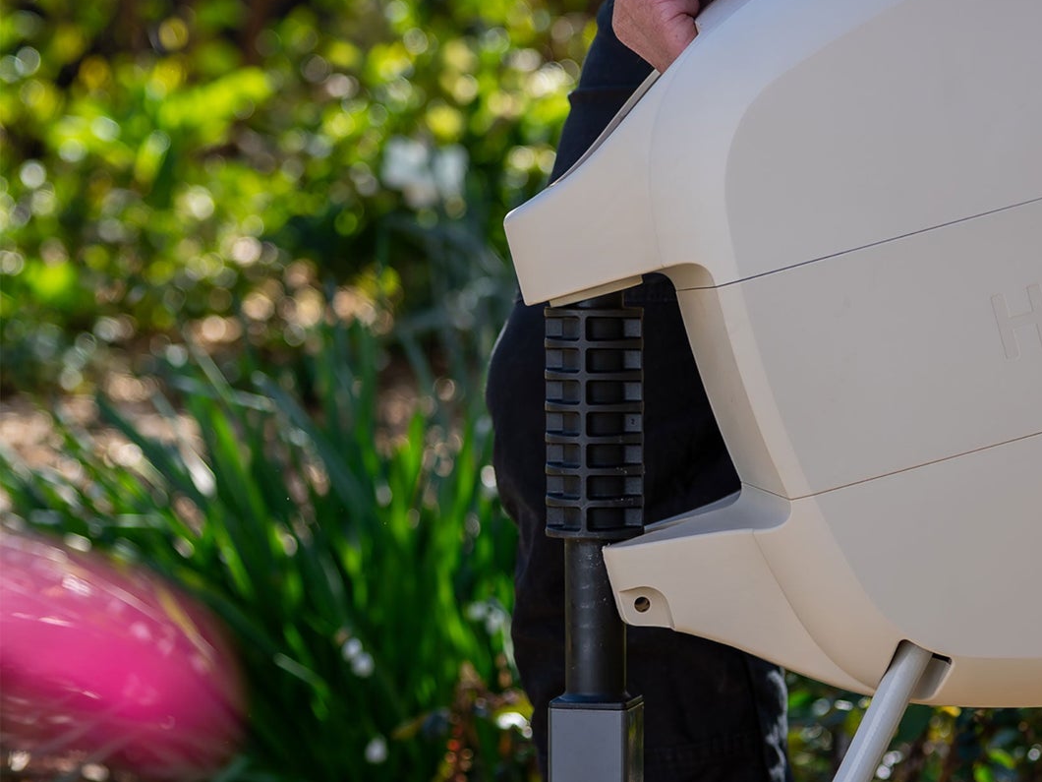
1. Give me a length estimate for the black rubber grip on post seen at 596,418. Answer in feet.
0.4 feet
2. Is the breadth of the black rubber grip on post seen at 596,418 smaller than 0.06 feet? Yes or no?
No
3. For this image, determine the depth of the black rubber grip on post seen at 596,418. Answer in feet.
4.8 feet
